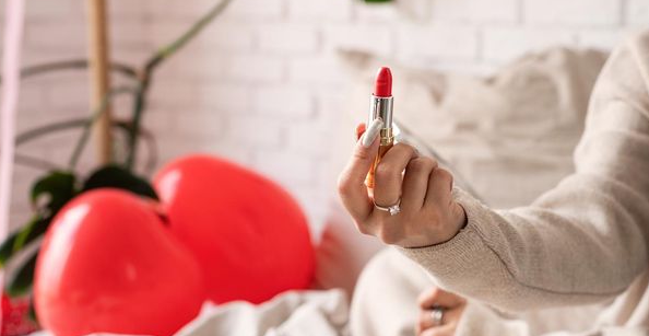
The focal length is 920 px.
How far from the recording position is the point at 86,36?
240cm

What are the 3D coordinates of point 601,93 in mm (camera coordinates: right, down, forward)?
(327, -88, 1086)

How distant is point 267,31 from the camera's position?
7.37 feet

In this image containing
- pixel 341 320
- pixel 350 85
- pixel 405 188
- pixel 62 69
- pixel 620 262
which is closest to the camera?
pixel 405 188

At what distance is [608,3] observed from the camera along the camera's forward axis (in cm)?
165

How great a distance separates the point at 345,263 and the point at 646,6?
0.69m

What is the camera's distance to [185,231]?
1.52m

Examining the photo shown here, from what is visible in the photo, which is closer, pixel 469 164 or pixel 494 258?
pixel 494 258

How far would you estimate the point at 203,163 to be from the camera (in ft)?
5.25

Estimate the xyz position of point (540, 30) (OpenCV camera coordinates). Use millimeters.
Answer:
(413, -263, 1760)

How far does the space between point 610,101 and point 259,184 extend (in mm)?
699

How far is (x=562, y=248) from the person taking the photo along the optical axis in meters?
0.90

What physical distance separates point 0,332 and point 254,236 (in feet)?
1.80

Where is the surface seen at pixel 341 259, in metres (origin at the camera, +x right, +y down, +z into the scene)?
(0.03, 0.16, 1.57)

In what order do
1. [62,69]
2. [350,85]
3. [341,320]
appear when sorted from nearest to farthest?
[341,320] → [350,85] → [62,69]

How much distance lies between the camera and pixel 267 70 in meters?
2.27

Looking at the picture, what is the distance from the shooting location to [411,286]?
1234 mm

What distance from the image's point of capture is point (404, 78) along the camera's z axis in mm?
1593

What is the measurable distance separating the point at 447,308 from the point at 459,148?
1.53 ft

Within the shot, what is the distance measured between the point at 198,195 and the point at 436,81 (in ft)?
1.49

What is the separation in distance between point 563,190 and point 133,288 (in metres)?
0.67

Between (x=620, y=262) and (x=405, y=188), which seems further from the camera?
(x=620, y=262)
